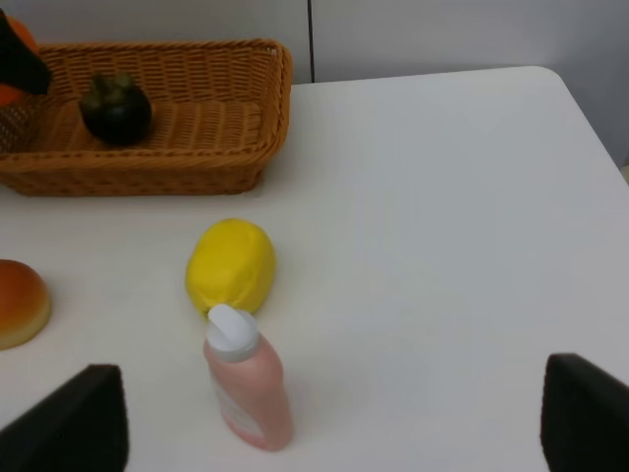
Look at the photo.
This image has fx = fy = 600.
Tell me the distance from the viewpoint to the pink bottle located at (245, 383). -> It's roughly 33.2 cm from the lens.
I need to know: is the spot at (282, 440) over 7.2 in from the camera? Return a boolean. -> true
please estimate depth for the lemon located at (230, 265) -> Its depth is about 43.7 cm.
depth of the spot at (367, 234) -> 52.5 cm.
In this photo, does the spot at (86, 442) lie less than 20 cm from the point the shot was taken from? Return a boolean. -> true
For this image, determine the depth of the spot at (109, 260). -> That's 51.1 cm.
